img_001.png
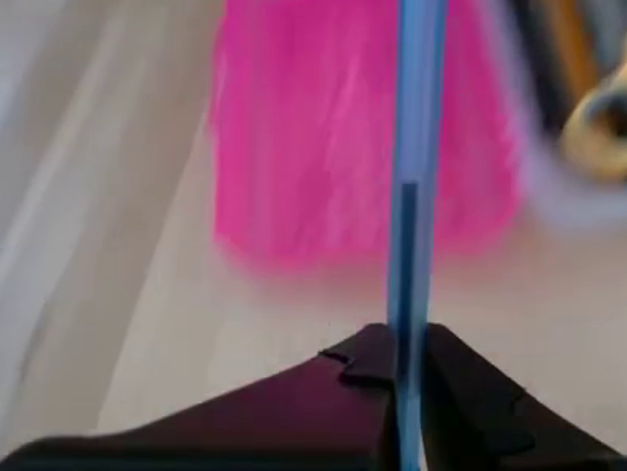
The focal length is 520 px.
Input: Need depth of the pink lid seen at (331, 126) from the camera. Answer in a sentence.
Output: In camera coordinates, the pink lid seen at (331, 126) has a depth of 28 centimeters.
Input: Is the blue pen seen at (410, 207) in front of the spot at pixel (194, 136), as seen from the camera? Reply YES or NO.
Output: YES
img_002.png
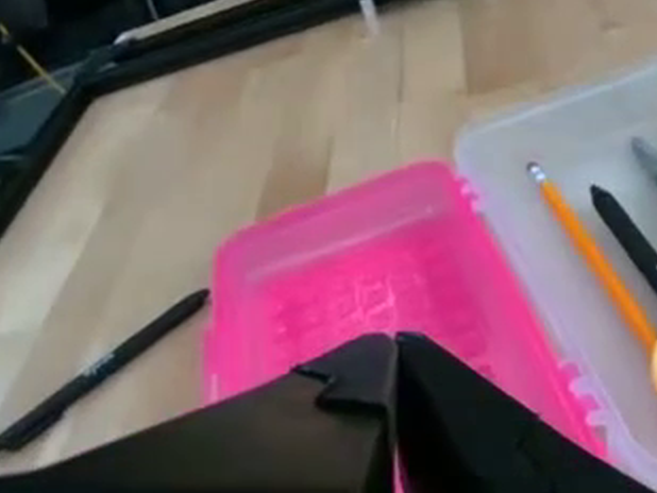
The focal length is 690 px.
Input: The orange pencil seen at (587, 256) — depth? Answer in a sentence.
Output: The z-distance from the camera to the orange pencil seen at (587, 256) is 31 centimeters.
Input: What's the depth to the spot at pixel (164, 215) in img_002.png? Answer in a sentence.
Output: Looking through the camera, the spot at pixel (164, 215) in img_002.png is about 48 centimeters away.
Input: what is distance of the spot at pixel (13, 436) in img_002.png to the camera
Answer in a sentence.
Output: As far as I can tell, the spot at pixel (13, 436) in img_002.png is 36 centimeters from the camera.
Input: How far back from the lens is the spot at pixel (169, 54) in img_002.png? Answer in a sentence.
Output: Looking through the camera, the spot at pixel (169, 54) in img_002.png is about 69 centimeters away.
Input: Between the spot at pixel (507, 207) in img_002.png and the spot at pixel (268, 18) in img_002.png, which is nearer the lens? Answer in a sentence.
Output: Of the spot at pixel (268, 18) in img_002.png and the spot at pixel (507, 207) in img_002.png, the camera is closer to the spot at pixel (507, 207) in img_002.png.
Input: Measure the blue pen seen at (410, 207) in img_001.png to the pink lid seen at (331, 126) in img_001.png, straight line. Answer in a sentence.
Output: Going straight from the blue pen seen at (410, 207) in img_001.png to the pink lid seen at (331, 126) in img_001.png covers 19 centimeters.
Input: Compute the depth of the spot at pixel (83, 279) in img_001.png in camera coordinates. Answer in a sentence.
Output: In camera coordinates, the spot at pixel (83, 279) in img_001.png has a depth of 27 centimeters.
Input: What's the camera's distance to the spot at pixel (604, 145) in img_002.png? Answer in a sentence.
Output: Looking through the camera, the spot at pixel (604, 145) in img_002.png is about 36 centimeters away.
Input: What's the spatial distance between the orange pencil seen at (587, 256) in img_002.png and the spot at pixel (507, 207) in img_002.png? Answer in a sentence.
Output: The orange pencil seen at (587, 256) in img_002.png and the spot at pixel (507, 207) in img_002.png are 6 centimeters apart.
